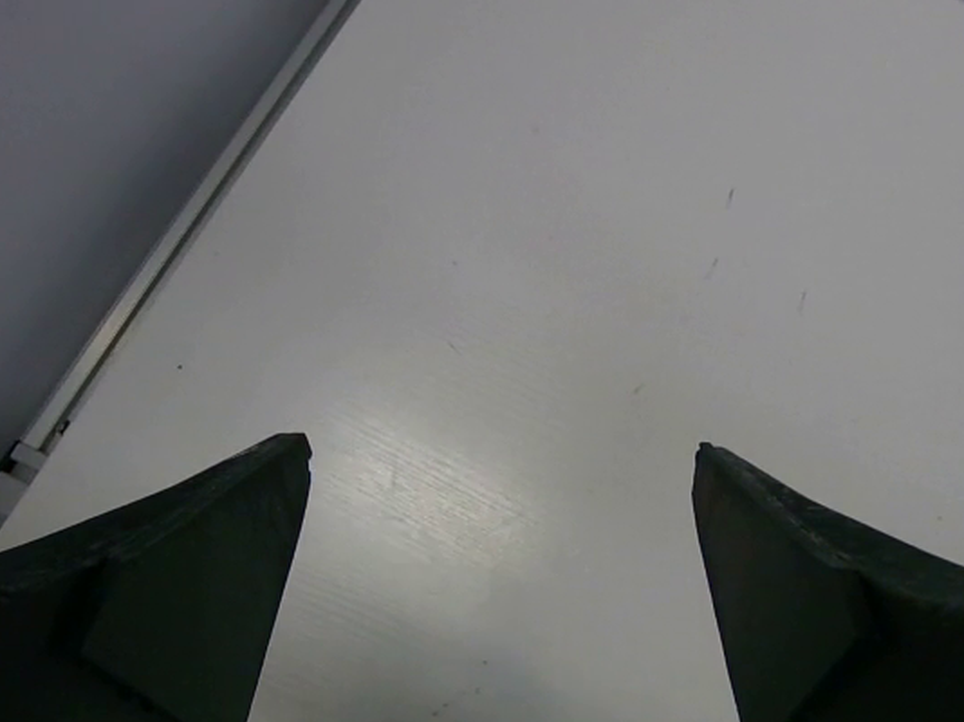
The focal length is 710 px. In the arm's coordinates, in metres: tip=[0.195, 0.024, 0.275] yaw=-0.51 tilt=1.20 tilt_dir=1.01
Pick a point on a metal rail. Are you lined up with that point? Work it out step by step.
Metal rail: pixel (183, 237)
Spot straight below the gripper: (456, 550)
Offset right in the image ≈ -0.181 m
Offset up in the image ≈ 0.190 m
Image right, in the arm's axes = (cos(yaw), sin(yaw)) = (cos(-0.51), sin(-0.51)) = (0.873, -0.488)
Image up, in the arm's axes = (-sin(yaw), cos(yaw)) = (0.488, 0.873)
Move = offset right × image right + offset up × image up = -0.181 × (0.873, -0.488) + 0.190 × (0.488, 0.873) = (-0.065, 0.254) m
Target = tip + move = (0.195, 0.024) + (-0.065, 0.254) = (0.130, 0.278) m
Length of the move = √((-0.065)² + 0.254²) = 0.262 m
Lined up (within 0.02 m)? 0.262 ≥ 0.02, so no
